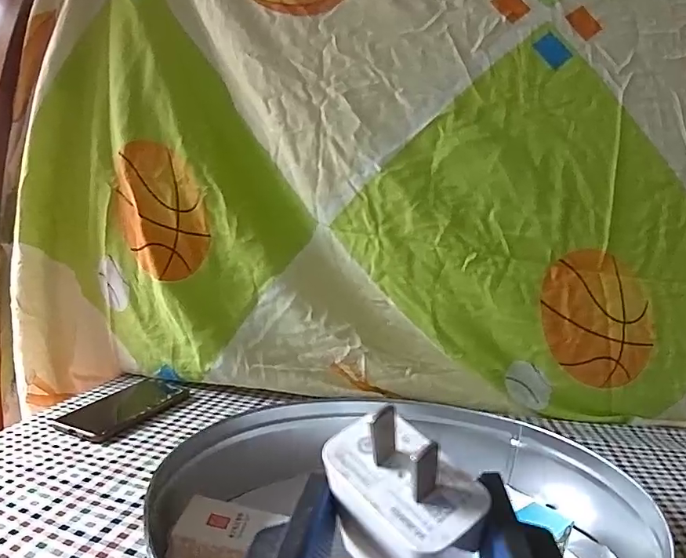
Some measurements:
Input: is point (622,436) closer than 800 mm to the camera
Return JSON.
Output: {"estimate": true}
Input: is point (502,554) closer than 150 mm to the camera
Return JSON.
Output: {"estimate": true}
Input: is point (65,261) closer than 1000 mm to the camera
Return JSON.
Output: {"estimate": true}
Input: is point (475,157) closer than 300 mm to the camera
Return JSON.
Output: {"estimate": false}
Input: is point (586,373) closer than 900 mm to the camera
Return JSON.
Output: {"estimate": true}
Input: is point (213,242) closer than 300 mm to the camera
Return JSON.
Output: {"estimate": false}
